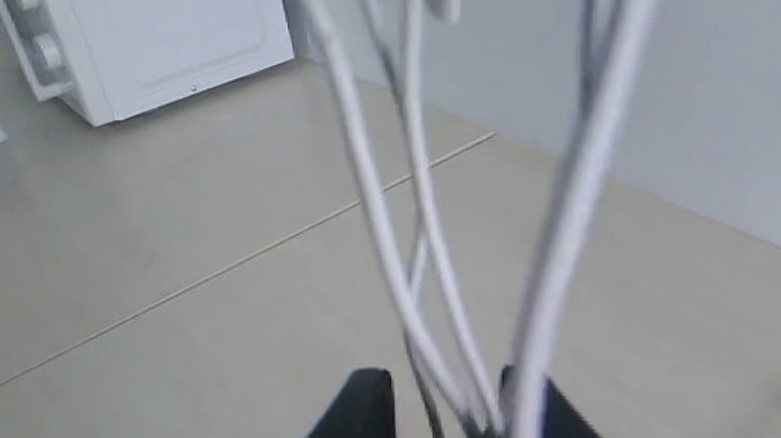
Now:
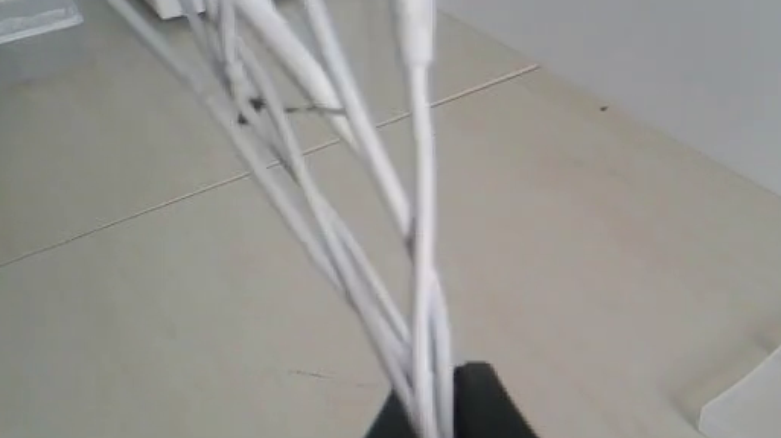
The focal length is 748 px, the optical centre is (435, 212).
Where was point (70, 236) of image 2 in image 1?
[6, 378]
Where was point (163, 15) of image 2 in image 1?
[94, 123]
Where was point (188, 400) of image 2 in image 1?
out of view
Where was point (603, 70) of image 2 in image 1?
[564, 132]
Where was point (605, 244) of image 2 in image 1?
[599, 315]
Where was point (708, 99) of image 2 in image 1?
[679, 150]
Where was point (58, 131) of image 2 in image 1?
out of view
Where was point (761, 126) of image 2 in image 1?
[739, 173]
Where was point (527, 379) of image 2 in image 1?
out of view
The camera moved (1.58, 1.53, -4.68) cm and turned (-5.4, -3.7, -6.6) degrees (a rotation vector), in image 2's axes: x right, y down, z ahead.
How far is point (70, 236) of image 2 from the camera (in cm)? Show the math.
In image 1: (6, 378)
Lens distortion: small
Without the rotation = (6, 378) rotated by (5.4, 3.7, 6.6) degrees = (62, 256)
Shift in y = 256 - 236 = 20 px
Pixels from centre = 256 - 212 = 44 px
Depth = (focal length * move down - pixels from centre * move ahead) / shift = (748 * 1.53 - 44 * (-4.68)) / 20 = (1144.44 - (-205.92)) / 20 = 1350.36 / 20 = 67.5 cm
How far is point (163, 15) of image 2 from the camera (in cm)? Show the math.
In image 1: (94, 123)
Lens distortion: small
Without the rotation = (94, 123) rotated by (5.4, 3.7, 6.6) degrees = (161, 18)
Shift in y = 18 - 15 = 3 px, too small to triangulate
Estimated depth ~ 101.2 cm
